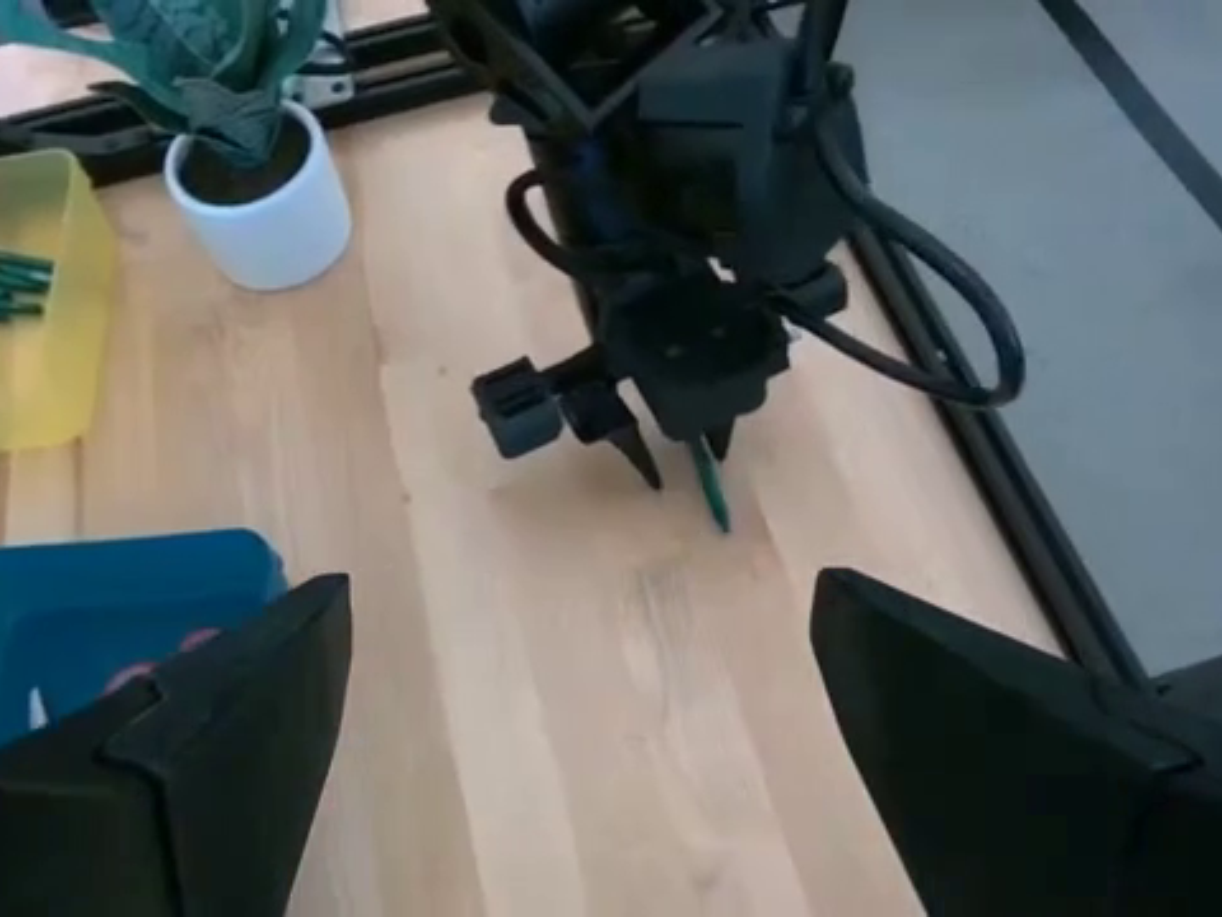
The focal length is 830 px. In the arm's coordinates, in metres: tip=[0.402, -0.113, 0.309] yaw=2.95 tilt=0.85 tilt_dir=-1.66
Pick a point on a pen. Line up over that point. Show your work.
Pen: at (711, 485)
Spot straight below the gripper: (598, 809)
Error right in the image ≈ 0.068 m
Error up in the image ≈ 0.159 m
Image right, in the arm's axes = (cos(yaw), sin(yaw)) = (cos(2.95), sin(2.95)) = (-0.982, 0.190)
Image up, in the arm's axes = (-sin(yaw), cos(yaw)) = (-0.190, -0.982)
Move = error right * image right + error up * image up = 0.068 * (-0.982, 0.190) + 0.159 * (-0.190, -0.982) = (-0.097, -0.143) m
Target = tip + move = (0.402, -0.113) + (-0.097, -0.143) = (0.305, -0.256) m
Length of the move = sqrt((-0.097)^2 + (-0.143)^2) = 0.173 m
Lined up before moving (within 0.02 m)? 0.173 >= 0.02, so no
